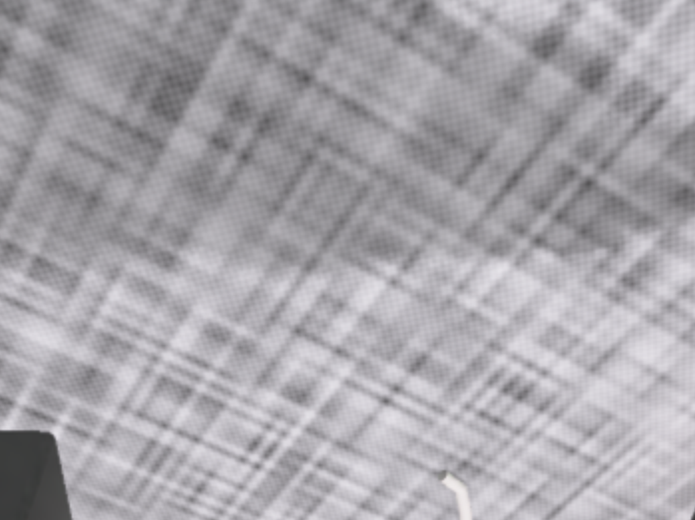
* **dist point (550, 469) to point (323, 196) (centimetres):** 10.0
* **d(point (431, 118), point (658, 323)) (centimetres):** 7.6
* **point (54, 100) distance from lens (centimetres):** 15.3
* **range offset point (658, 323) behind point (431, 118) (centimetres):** 2.8
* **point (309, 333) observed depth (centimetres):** 18.4
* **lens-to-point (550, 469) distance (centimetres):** 21.0
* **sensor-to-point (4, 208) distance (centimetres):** 16.4
